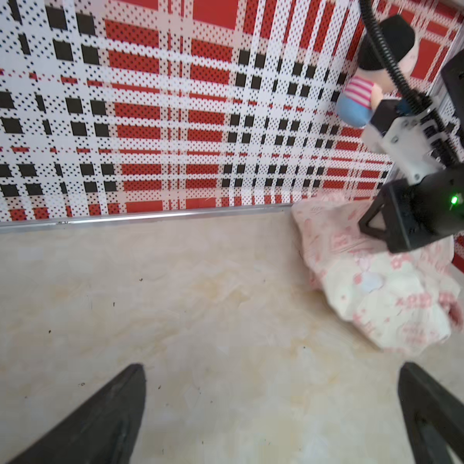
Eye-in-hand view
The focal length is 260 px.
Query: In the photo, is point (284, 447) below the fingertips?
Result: Yes.
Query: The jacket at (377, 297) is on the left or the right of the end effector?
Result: It's right for the jacket at (377, 297).
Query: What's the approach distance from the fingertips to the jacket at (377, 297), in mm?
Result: Close to 199 mm.
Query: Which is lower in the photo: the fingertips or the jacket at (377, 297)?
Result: The fingertips are lower in the photo.
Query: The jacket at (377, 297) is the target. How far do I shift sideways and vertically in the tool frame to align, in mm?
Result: Shift 139 mm right and 136 mm down.
